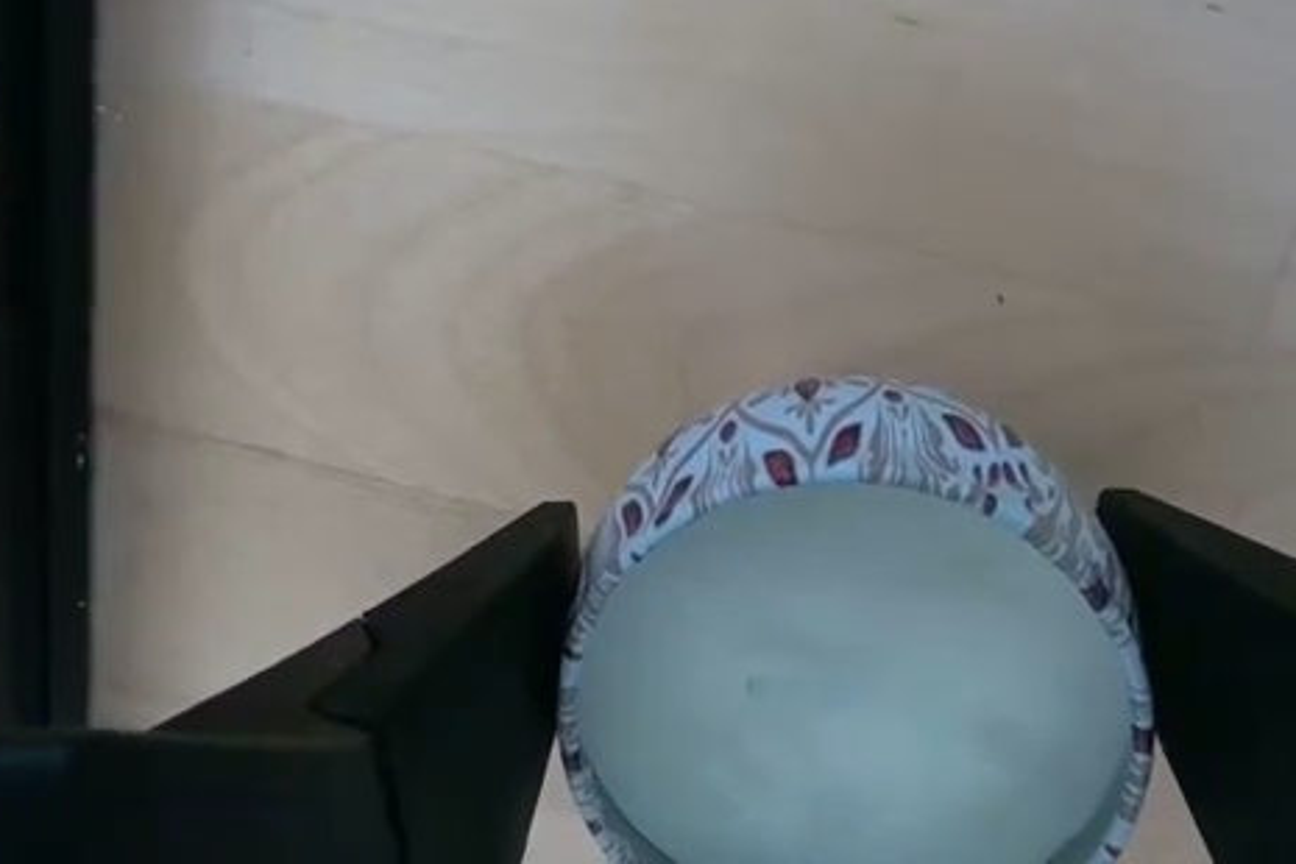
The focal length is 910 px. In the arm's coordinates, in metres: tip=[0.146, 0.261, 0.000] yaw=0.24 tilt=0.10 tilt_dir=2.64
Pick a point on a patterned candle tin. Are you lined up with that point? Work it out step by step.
Patterned candle tin: pixel (857, 628)
Where the gripper would land: (828, 528)
Error right in the picture ≈ 0.003 m
Error up in the picture ≈ -0.002 m
Picture right, in the arm's axes = (cos(yaw), sin(yaw)) = (cos(0.24), sin(0.24)) = (0.971, 0.238)
Picture up, in the arm's axes = (-sin(yaw), cos(yaw)) = (-0.238, 0.971)
Move = error right * picture right + error up * picture up = 0.003 * (0.971, 0.238) + (-0.002) * (-0.238, 0.971) = (0.003, -0.001) m
New position = tip + move = (0.146, 0.261) + (0.003, -0.001) = (0.149, 0.260) m
Length of the move = sqrt(0.003^2 + (-0.001)^2) = 0.003 m
Lined up (within 0.02 m)? 0.003 < 0.02, so yes
